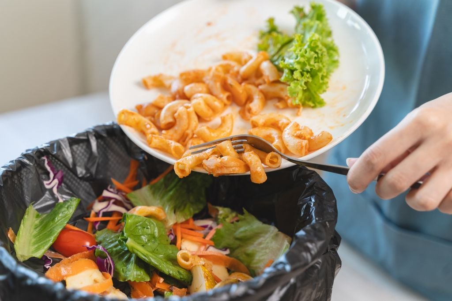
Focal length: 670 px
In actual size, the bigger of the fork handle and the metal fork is the metal fork.
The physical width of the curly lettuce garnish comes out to 62 mm.
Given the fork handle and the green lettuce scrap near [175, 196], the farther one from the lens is the green lettuce scrap.
